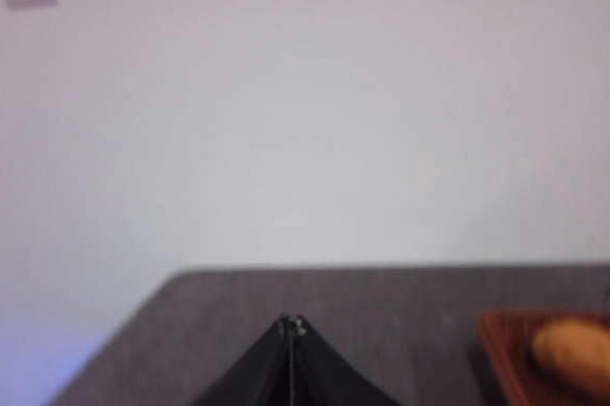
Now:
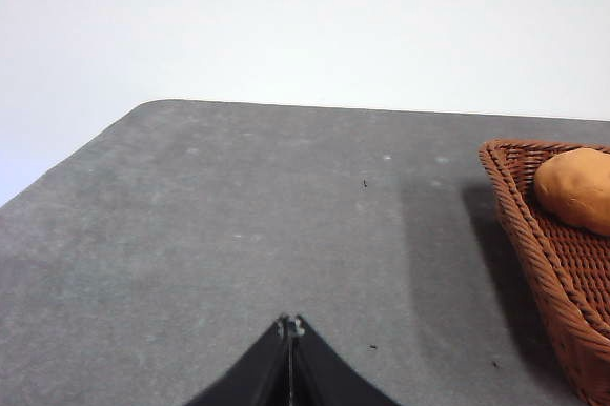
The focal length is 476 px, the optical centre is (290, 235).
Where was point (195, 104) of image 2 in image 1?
[218, 271]
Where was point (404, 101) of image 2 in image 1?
[407, 259]
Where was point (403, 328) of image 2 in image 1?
out of view
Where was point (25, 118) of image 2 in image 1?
[65, 291]
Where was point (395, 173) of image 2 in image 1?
[405, 338]
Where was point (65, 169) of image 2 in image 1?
[104, 352]
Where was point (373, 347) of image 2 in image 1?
out of view
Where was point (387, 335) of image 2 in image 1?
out of view
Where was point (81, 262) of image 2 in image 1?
out of view
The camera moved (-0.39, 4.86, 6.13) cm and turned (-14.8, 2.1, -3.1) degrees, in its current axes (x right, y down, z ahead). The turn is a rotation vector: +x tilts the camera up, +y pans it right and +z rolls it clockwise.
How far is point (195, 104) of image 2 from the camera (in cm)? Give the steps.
Match in image 1: (218, 271)
Lens distortion: small
Corrected for the turn = (218, 271) rotated by (14.8, -2.1, 3.1) degrees = (200, 142)
Parallax in y = 142 − 104 = 38 px
Pixels from centre = 142 − 235 = -93 px
Depth = (focal length × move down − pixels from centre × move ahead) ÷ parallax = (476 × 4.86 − (-93) × 6.13) ÷ 38 = (2313.36 − (-570.09)) ÷ 38 = 2883.45 ÷ 38 = 75.9 cm
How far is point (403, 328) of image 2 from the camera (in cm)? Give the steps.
Match in image 1: out of view, so can't triangulate
Depth ≈ 31.2 cm
